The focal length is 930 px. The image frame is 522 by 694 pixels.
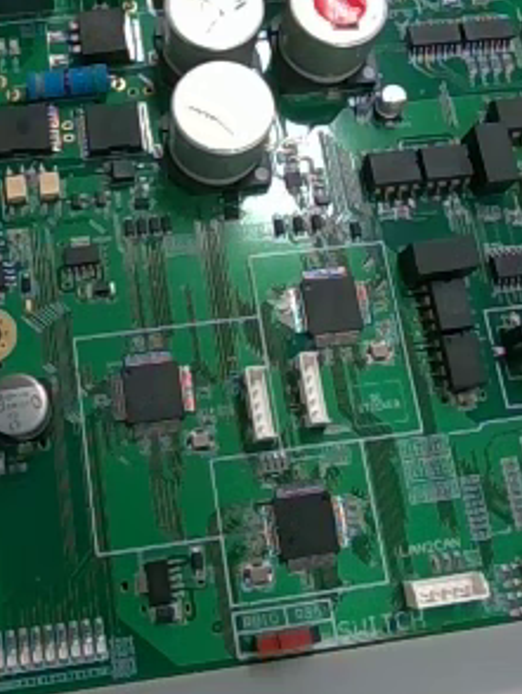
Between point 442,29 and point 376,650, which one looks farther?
point 442,29

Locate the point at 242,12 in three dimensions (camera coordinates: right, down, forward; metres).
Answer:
(-0.003, -0.059, 0.158)

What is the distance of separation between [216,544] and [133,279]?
4.6 centimetres

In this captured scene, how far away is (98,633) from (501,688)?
6.5cm

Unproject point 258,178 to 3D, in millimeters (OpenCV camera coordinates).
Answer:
(0, -31, 167)

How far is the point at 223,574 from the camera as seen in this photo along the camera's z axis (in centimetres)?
15.5

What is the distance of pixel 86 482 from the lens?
6.06 inches

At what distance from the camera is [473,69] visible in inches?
7.10

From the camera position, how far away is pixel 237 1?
6.25 inches

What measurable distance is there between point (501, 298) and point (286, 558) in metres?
0.06

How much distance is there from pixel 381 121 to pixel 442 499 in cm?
6.9

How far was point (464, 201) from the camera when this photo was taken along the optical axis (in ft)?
0.57

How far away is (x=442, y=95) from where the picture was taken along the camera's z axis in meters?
0.18

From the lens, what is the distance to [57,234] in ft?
0.53

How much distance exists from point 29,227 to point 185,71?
4.0cm

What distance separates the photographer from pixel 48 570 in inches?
5.93

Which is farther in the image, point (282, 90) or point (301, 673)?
point (282, 90)

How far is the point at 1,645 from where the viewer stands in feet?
0.48

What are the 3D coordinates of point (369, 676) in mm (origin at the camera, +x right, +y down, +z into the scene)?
(17, 52, 155)

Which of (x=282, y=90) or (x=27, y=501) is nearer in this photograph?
(x=27, y=501)

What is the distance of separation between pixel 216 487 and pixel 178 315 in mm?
30
